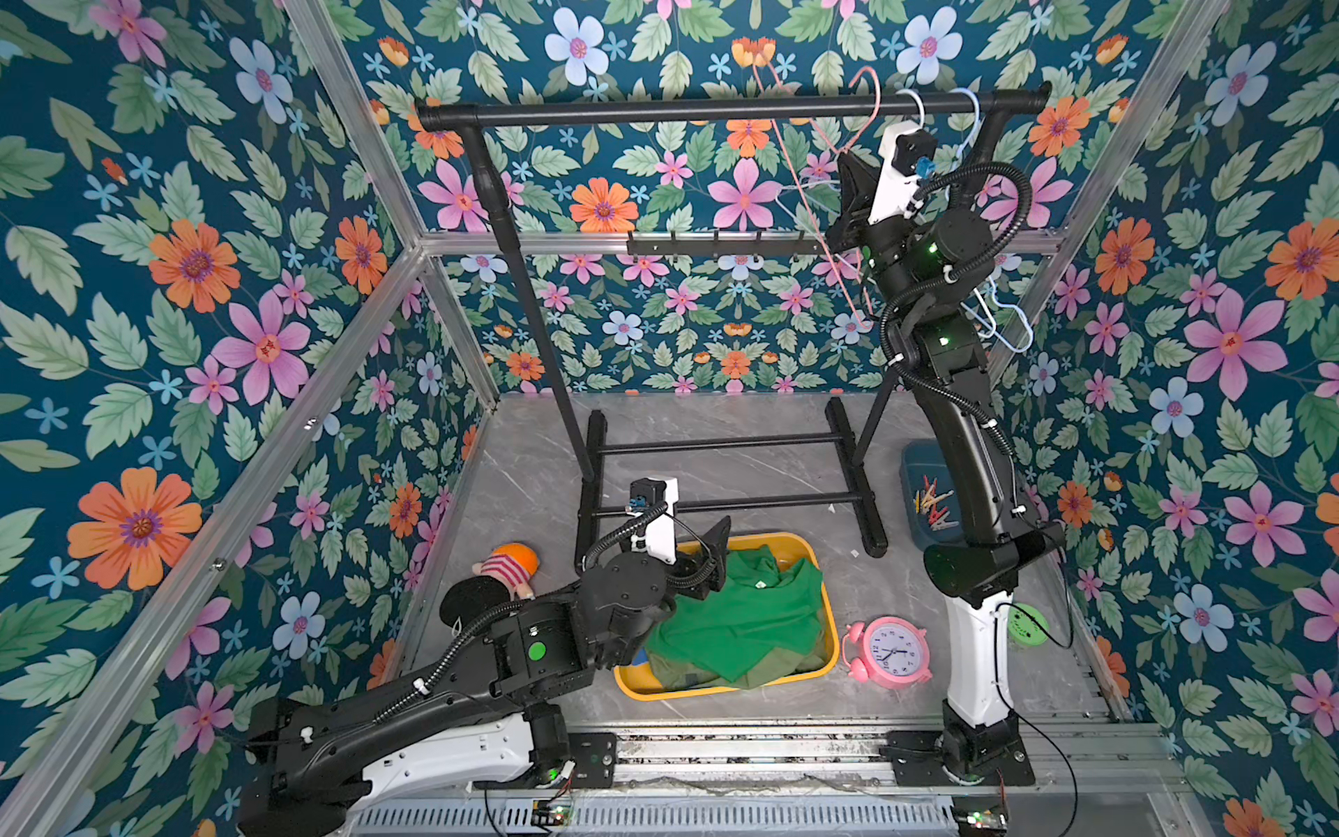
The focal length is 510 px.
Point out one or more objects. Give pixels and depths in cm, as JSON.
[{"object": "pink alarm clock", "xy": [876, 652], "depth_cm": 83.1}]
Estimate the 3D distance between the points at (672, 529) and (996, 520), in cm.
33.1
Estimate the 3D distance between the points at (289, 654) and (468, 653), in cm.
43.6
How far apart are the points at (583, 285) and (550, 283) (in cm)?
6.5
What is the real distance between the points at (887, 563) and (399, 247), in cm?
106.9
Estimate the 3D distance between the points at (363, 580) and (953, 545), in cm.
89.3
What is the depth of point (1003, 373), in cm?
117.7
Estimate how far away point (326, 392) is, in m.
0.706
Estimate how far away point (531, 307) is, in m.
0.702
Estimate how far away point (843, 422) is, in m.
1.150
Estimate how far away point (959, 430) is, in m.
0.529
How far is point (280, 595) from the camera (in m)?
0.682
